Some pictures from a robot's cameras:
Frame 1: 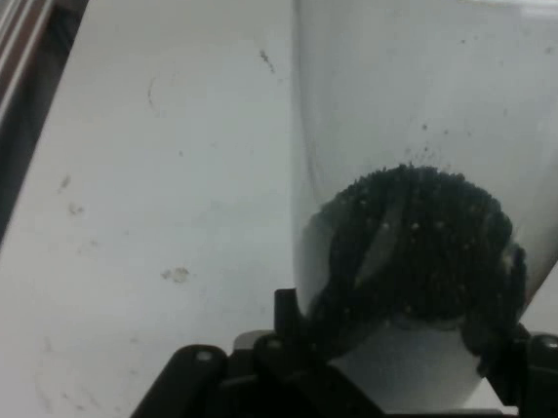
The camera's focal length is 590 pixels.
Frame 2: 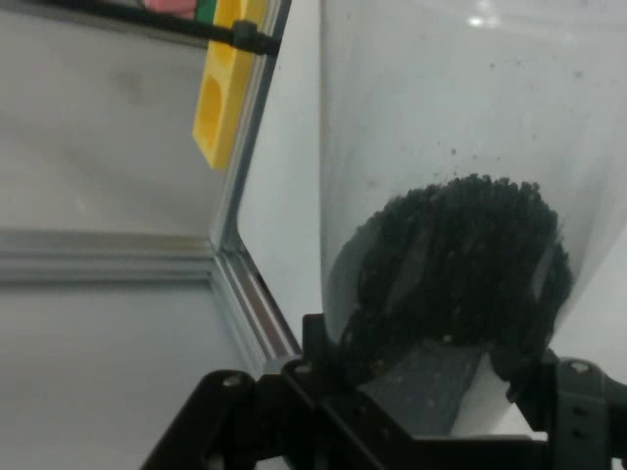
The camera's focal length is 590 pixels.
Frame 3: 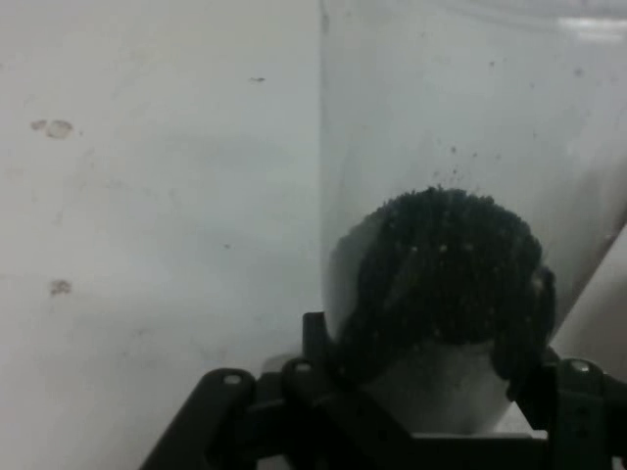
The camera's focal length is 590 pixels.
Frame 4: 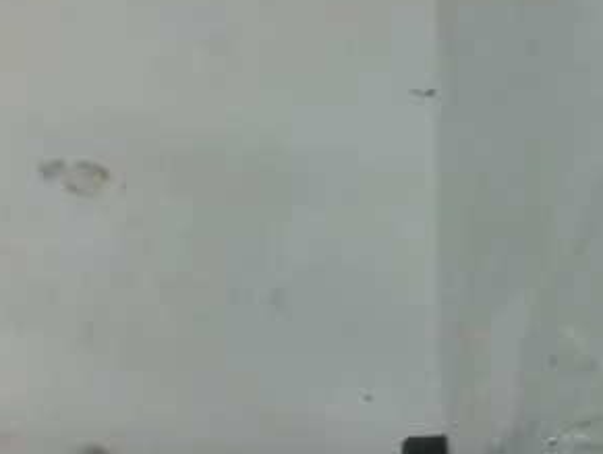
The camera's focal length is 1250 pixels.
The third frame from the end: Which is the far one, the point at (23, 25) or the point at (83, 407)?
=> the point at (23, 25)
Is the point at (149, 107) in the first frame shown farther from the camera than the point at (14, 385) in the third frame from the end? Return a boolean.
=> false
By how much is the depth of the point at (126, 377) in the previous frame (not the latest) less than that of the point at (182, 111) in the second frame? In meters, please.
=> 1.342 m
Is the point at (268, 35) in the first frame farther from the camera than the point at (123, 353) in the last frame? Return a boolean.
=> true
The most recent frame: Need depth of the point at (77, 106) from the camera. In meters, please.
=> 0.384 m
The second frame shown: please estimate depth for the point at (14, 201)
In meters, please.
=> 1.017 m
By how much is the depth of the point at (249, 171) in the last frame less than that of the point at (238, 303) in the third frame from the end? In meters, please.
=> 0.581 m
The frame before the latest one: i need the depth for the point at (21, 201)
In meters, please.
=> 0.260 m
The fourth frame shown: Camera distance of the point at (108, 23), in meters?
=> 0.409 m
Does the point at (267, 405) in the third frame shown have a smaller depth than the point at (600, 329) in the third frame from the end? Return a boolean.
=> true
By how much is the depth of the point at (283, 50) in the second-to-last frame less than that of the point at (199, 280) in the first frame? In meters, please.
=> 0.085 m
